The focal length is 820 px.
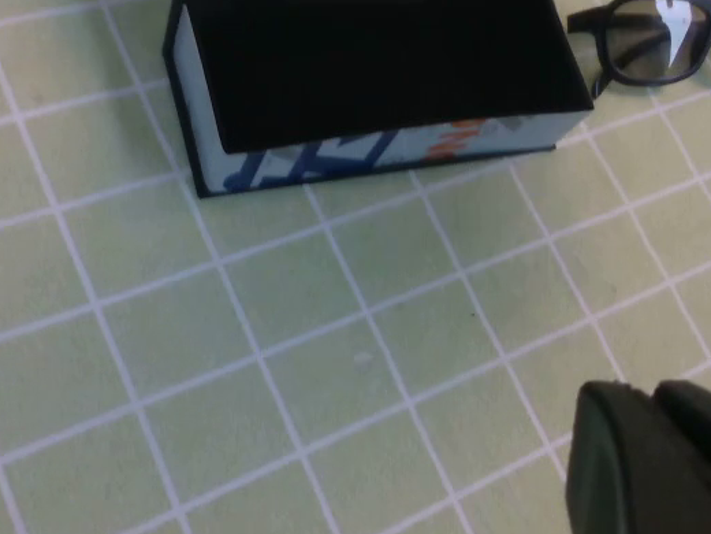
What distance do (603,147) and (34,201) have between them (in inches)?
10.11

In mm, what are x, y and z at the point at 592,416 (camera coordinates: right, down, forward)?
(31, 20, 110)

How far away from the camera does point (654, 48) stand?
42.0 cm

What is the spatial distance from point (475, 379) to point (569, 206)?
9.9 centimetres

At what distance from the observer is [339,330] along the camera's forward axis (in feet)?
1.07

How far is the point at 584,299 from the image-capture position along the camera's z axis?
366mm

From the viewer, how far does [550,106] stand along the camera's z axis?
348mm

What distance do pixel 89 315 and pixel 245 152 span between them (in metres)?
0.08

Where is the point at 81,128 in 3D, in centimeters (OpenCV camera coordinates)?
(-10.7, -5.4, 32.1)

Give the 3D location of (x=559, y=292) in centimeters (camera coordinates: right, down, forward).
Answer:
(8.9, 1.1, 36.3)

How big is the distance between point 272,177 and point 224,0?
2.70 inches

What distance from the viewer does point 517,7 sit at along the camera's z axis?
35.7 cm

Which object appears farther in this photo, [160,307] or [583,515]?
[160,307]

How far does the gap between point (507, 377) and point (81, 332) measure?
0.554 feet

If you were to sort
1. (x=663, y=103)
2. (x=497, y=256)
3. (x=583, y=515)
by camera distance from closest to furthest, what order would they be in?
(x=583, y=515), (x=497, y=256), (x=663, y=103)

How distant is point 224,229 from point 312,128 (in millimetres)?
54

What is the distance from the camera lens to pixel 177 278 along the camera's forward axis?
0.31 m

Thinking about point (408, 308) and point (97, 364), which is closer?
point (97, 364)

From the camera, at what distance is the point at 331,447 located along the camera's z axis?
308mm

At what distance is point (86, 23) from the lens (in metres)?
0.34

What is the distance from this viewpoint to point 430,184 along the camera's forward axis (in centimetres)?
36.2

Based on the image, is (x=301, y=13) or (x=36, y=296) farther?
(x=301, y=13)

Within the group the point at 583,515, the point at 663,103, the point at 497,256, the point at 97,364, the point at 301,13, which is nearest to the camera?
the point at 583,515
